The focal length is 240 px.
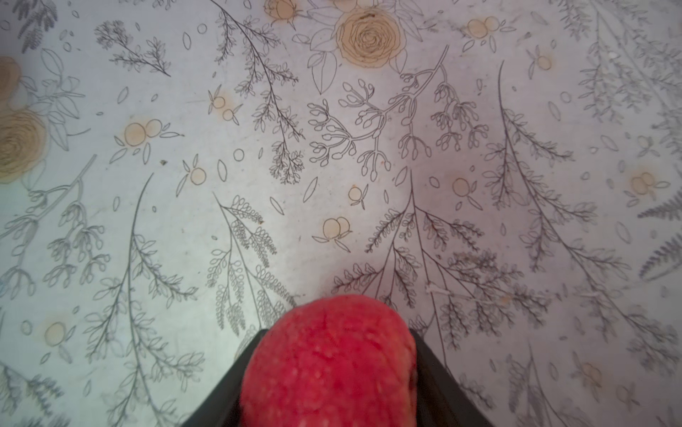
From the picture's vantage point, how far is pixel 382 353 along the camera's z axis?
6.5 cm

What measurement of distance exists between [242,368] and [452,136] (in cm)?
13.4

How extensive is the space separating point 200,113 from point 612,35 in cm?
24.4

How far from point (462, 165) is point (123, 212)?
174mm

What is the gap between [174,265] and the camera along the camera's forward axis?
0.12 metres

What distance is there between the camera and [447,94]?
0.13 metres

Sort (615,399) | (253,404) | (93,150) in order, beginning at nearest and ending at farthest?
(253,404) → (615,399) → (93,150)

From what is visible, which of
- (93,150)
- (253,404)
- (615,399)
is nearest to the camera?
(253,404)

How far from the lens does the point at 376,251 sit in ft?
0.38

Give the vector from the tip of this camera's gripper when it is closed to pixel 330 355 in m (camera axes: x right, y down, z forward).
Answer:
(-0.001, -0.014, -0.032)

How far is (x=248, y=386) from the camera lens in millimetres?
65

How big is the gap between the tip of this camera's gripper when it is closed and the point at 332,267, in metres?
0.03

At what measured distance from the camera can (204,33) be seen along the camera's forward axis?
14.0 cm

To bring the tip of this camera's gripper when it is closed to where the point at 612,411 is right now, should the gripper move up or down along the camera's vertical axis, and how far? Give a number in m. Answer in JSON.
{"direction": "down", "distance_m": 0.033}

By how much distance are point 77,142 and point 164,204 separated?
60 mm

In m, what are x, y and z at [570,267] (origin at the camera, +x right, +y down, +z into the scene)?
(0.114, 0.028, 0.116)

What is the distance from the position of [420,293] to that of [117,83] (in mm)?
193

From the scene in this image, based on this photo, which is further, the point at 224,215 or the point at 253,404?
the point at 224,215

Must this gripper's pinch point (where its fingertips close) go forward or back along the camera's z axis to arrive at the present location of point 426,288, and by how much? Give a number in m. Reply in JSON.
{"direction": "forward", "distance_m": 0.019}

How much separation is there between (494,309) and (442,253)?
3.3cm

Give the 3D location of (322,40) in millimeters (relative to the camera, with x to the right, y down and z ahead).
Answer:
(-8, -91, 140)

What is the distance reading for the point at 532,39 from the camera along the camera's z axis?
14.1cm

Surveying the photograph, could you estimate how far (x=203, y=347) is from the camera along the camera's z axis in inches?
4.23

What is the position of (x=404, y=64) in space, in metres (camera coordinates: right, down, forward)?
(0.039, -0.076, 0.137)

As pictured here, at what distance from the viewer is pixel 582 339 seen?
0.11m

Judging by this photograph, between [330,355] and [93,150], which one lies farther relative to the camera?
[93,150]

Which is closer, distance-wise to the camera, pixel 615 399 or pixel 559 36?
pixel 615 399
